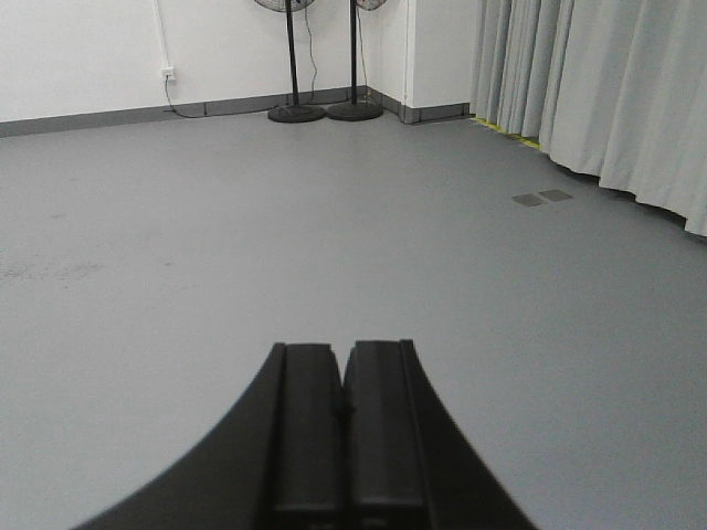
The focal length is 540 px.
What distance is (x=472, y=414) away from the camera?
51.45 inches

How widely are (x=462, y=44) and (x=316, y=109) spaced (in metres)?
1.03

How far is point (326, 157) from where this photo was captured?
2.96m

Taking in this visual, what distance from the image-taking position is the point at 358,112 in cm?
364.9

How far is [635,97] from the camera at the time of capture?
7.089 ft

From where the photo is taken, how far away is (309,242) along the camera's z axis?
6.890 ft

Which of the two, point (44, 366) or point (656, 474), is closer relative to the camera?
point (656, 474)

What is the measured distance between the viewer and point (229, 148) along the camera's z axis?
10.299ft

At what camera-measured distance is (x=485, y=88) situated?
3.35 meters

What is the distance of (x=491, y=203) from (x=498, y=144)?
832 mm

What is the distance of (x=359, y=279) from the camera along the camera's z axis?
1852 mm

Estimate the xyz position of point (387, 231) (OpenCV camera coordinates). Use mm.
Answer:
(182, -48, 2171)

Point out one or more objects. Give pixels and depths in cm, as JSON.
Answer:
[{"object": "fans", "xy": [296, 113], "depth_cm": 363.3}, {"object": "curtain", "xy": [619, 87], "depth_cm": 232.2}]

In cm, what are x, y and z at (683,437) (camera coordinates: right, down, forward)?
(76.5, 43.5, 122.9)

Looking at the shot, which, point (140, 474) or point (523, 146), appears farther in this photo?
point (523, 146)

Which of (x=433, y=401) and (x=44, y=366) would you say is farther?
(x=44, y=366)

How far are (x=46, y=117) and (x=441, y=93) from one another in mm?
2501

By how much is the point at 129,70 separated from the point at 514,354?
3.07m
